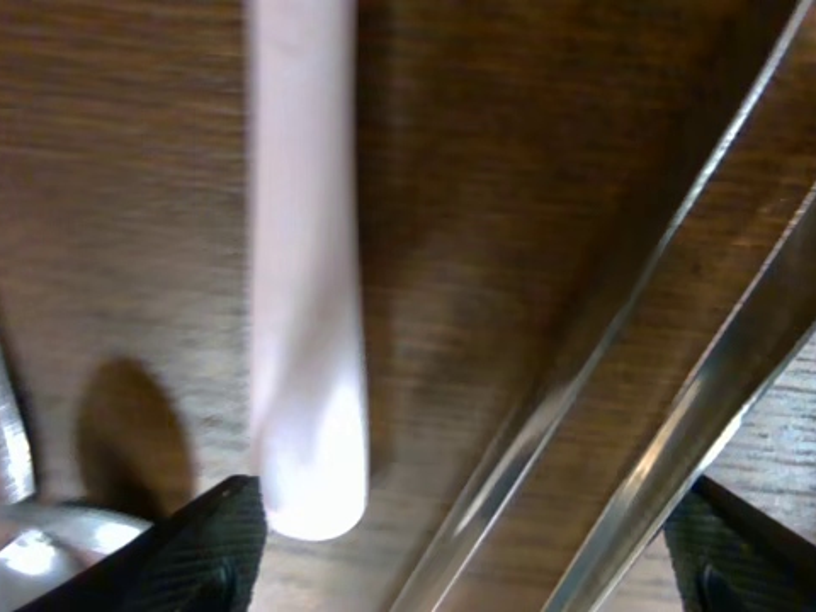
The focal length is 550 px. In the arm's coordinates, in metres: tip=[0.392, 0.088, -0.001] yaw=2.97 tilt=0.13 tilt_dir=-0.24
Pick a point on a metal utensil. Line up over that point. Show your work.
Metal utensil: pixel (600, 313)
Going straight down, the gripper lands at: (470, 473)
Offset right in the image: about 0.019 m
Offset up in the image: about 0.035 m
Image right, in the arm's axes = (cos(yaw), sin(yaw)) = (cos(2.97), sin(2.97)) = (-0.985, 0.171)
Image up, in the arm's axes = (-sin(yaw), cos(yaw)) = (-0.171, -0.985)
Move = offset right * image right + offset up * image up = 0.019 * (-0.985, 0.171) + 0.035 * (-0.171, -0.985) = (-0.025, -0.031) m
Goal = tip + move = (0.392, 0.088) + (-0.025, -0.031) = (0.367, 0.057) m
Length of the move = sqrt((-0.025)^2 + (-0.031)^2) = 0.040 m
Lined up to begin with (within 0.02 m)? 0.040 >= 0.02, so no
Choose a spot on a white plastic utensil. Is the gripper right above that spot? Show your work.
White plastic utensil: pixel (306, 417)
Going straight down, the gripper lands at: (470, 473)
Offset right in the image: about -0.029 m
Offset up in the image: about 0.012 m
Image right, in the arm's axes = (cos(yaw), sin(yaw)) = (cos(2.97), sin(2.97)) = (-0.985, 0.171)
Image up, in the arm's axes = (-sin(yaw), cos(yaw)) = (-0.171, -0.985)
Move = offset right * image right + offset up * image up = -0.029 * (-0.985, 0.171) + 0.012 * (-0.171, -0.985) = (0.027, -0.017) m
Goal = tip + move = (0.392, 0.088) + (0.027, -0.017) = (0.419, 0.071) m
Length of the move = sqrt(0.027^2 + (-0.017)^2) = 0.032 m
Lined up (within 0.02 m)? 0.032 >= 0.02, so no
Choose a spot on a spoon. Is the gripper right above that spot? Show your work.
Spoon: pixel (38, 561)
Going straight down, the gripper lands at: (470, 473)
Offset right in the image: about -0.097 m
Offset up in the image: about -0.035 m
Image right, in the arm's axes = (cos(yaw), sin(yaw)) = (cos(2.97), sin(2.97)) = (-0.985, 0.171)
Image up, in the arm's axes = (-sin(yaw), cos(yaw)) = (-0.171, -0.985)
Move = offset right * image right + offset up * image up = -0.097 * (-0.985, 0.171) + (-0.035) * (-0.171, -0.985) = (0.102, 0.018) m
Goal = tip + move = (0.392, 0.088) + (0.102, 0.018) = (0.494, 0.106) m
Length of the move = sqrt(0.102^2 + 0.018^2) = 0.104 m
Lined up (within 0.02 m)? 0.104 >= 0.02, so no
